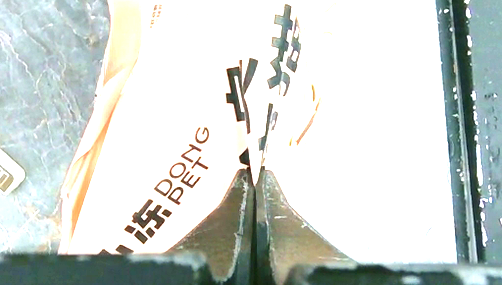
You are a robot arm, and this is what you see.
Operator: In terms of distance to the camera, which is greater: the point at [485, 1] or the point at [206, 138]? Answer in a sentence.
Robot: In terms of distance to the camera, between the point at [485, 1] and the point at [206, 138] the larger belongs to the point at [485, 1].
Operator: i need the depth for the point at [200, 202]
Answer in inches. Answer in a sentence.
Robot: Looking through the camera, the point at [200, 202] is about 6 inches away.
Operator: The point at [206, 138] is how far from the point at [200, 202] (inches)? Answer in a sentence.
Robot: The distance of the point at [200, 202] from the point at [206, 138] is about 1 inch.
